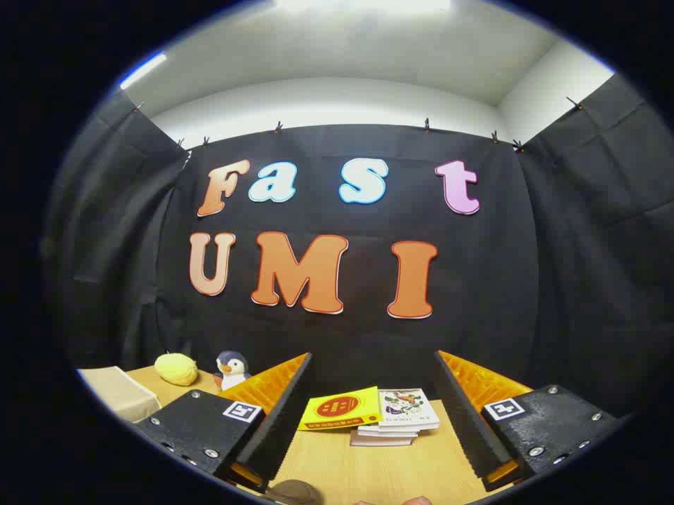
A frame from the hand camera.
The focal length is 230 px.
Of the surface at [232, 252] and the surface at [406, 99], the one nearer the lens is the surface at [232, 252].
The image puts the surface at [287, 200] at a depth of 908 mm.
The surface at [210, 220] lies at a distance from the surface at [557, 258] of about 1522 mm.
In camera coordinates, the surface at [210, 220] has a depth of 972 mm.
